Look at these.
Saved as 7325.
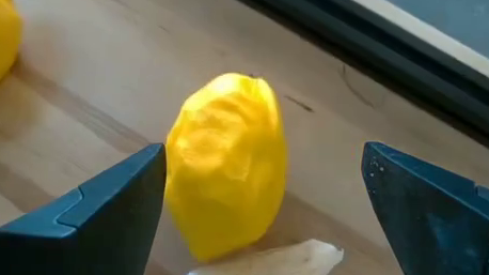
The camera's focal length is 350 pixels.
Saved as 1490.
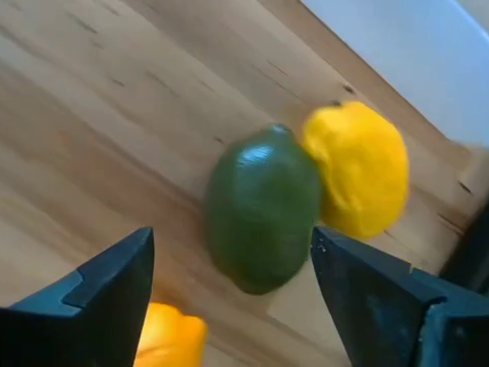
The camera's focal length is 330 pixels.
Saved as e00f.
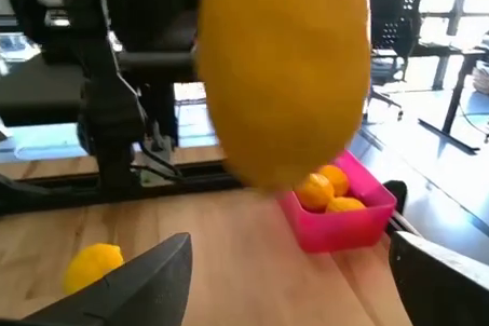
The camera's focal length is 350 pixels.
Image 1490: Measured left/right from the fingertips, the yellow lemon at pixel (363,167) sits 6 centimeters right.
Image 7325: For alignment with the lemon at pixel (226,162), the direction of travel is left.
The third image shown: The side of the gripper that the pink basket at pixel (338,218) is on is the right.
